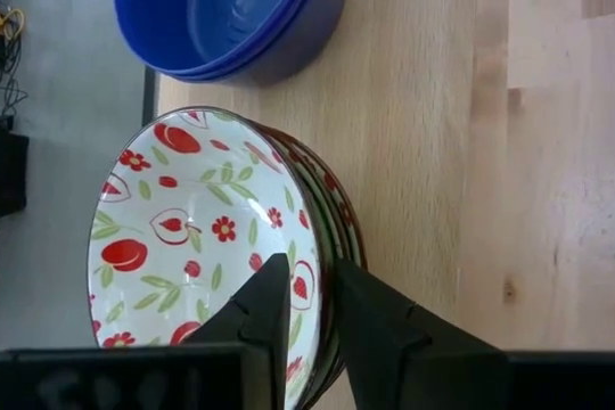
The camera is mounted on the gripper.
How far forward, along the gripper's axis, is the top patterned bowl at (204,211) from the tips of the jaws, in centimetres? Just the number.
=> 5.8
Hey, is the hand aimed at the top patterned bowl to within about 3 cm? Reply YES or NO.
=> NO
